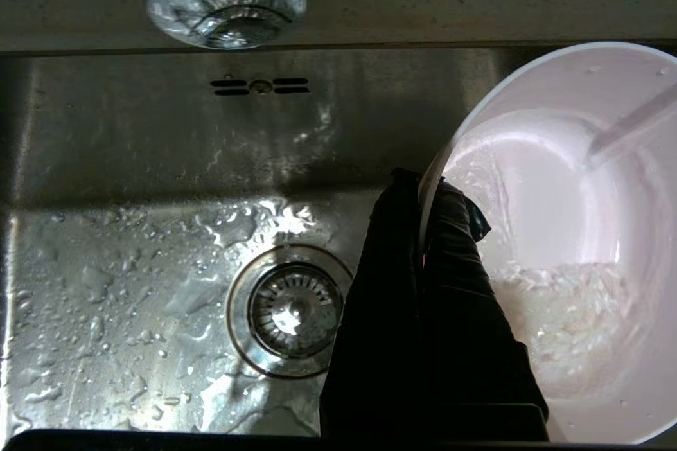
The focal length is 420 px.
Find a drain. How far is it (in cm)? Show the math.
Location: (292, 284)
Endpoints: (266, 374), (302, 245)
Apparent size = √((302 − 266)² + (374 − 245)²) = 134 px
Physical size ≈ 11.7 cm
Depth = focal length × physical size ÷ apparent size = 420 × 11.7 ÷ 134 = 36.7 cm
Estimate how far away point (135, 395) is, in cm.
34.8
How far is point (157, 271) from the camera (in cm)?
36.8
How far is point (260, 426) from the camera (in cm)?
35.8
